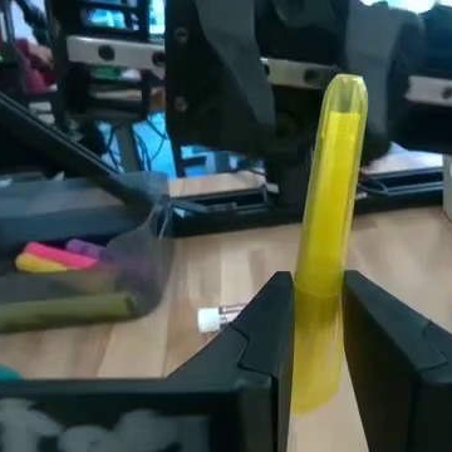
distance from camera to the purple marker at <79, 246> (inches) = 16.2
the yellow highlighter at <342, 126> grip opening (inches) = 0.5
sensor-to-yellow highlighter at <342, 126> distance (inches) = 3.7
Euclidean distance the purple marker at <79, 246> to the yellow highlighter at <342, 126> (inches) = 15.3
